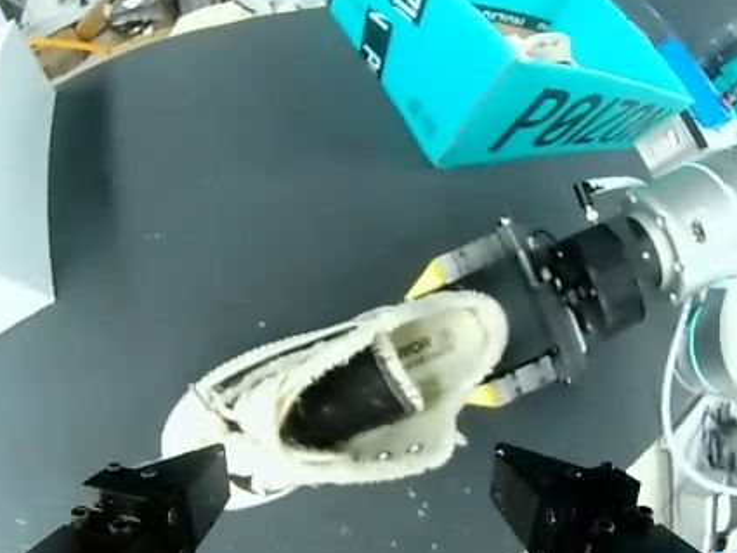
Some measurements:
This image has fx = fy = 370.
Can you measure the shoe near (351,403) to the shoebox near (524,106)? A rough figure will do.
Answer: about 266 millimetres
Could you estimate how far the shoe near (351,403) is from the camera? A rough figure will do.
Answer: about 197 millimetres
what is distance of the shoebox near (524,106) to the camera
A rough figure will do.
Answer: about 265 millimetres
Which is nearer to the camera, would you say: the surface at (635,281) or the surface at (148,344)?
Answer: the surface at (635,281)
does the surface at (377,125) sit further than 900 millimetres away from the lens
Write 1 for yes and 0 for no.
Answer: 0
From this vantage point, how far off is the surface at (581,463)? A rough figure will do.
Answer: about 307 millimetres
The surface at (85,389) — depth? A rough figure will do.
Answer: about 218 millimetres
